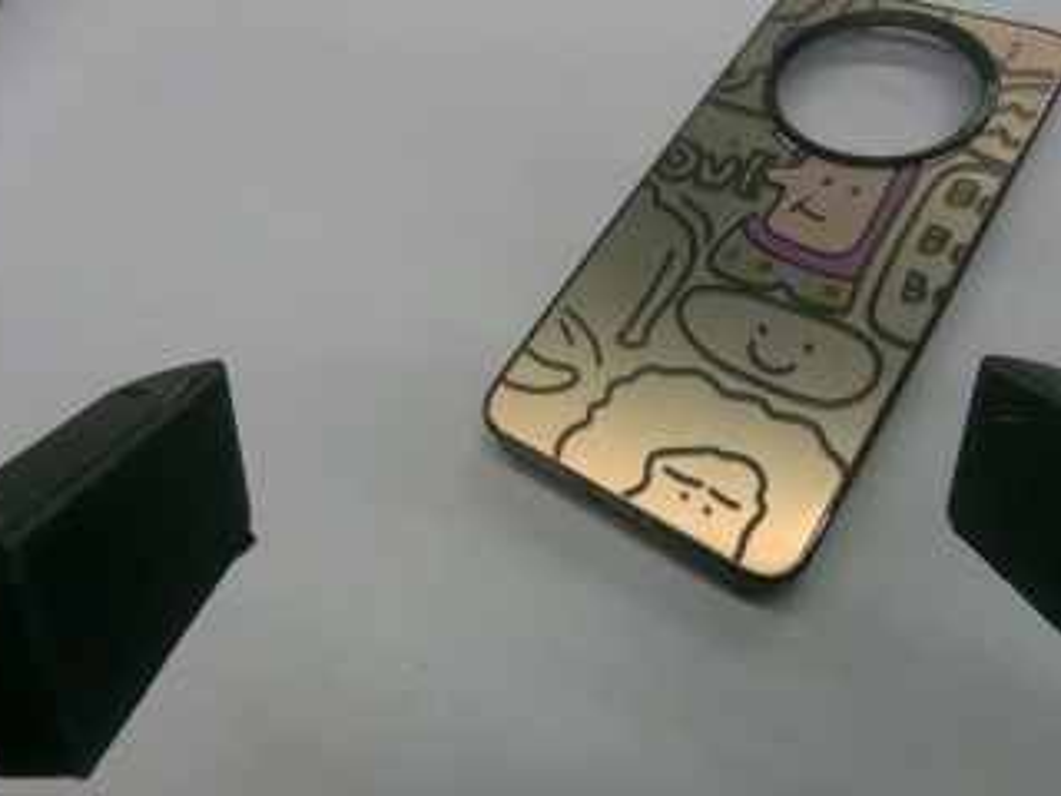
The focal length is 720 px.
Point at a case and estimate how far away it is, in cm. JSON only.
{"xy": [780, 300], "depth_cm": 16.3}
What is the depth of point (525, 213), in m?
0.203
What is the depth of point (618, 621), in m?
0.147
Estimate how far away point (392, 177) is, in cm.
22.1
